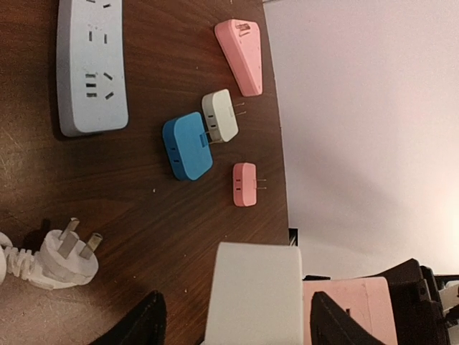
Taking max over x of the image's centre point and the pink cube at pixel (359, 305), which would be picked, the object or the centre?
The object.

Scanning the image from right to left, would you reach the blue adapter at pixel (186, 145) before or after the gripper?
After.

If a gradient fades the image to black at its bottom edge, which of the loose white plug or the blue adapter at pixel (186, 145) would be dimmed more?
The loose white plug.

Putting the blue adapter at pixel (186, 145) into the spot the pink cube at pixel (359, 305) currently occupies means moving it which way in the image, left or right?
Right.

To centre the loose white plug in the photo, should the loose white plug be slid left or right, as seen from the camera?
Right.

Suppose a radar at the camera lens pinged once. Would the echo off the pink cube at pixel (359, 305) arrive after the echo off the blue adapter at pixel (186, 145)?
No.

